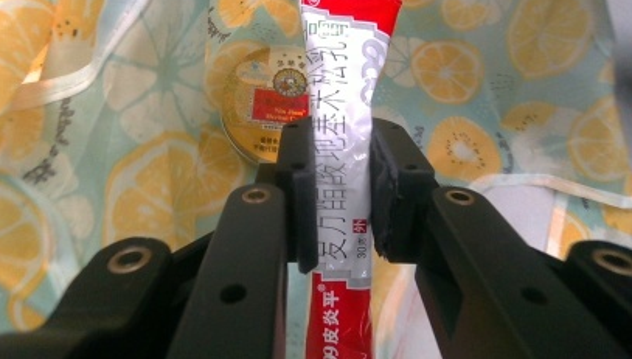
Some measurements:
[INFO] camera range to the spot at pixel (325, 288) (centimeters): 10
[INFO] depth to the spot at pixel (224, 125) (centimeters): 17
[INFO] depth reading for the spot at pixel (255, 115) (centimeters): 17
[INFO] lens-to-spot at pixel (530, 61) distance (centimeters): 20
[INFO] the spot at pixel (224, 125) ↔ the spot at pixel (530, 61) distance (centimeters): 18
